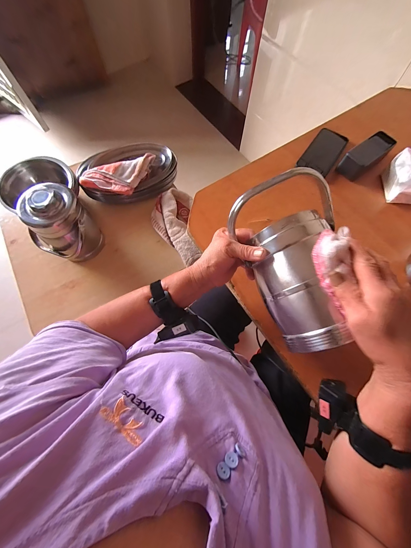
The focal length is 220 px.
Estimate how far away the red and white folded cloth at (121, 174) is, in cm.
71.2
